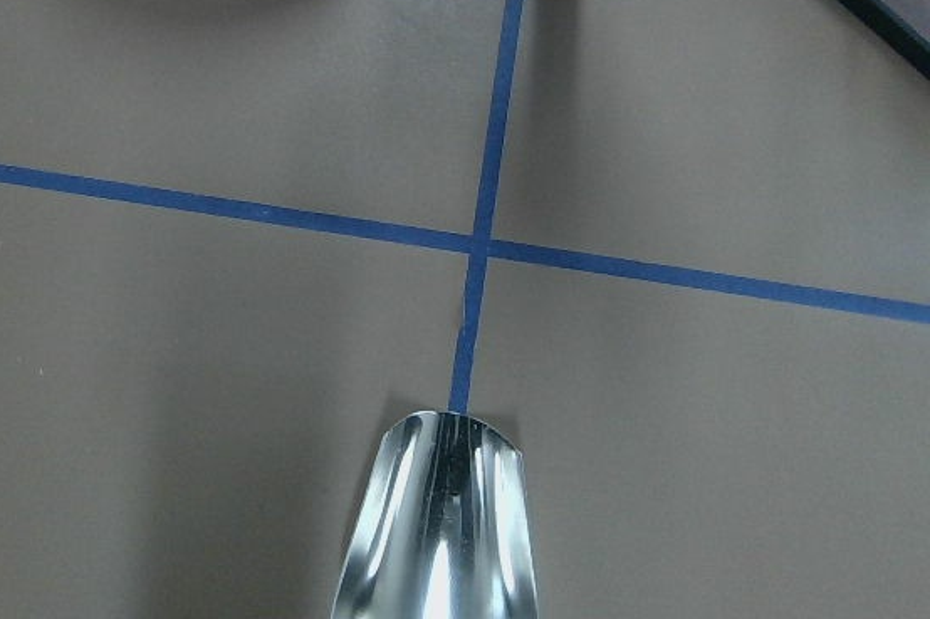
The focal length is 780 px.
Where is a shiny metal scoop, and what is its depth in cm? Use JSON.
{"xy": [438, 551], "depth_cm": 37.3}
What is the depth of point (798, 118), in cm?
43.7
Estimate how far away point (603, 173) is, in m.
0.43
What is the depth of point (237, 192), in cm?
42.7
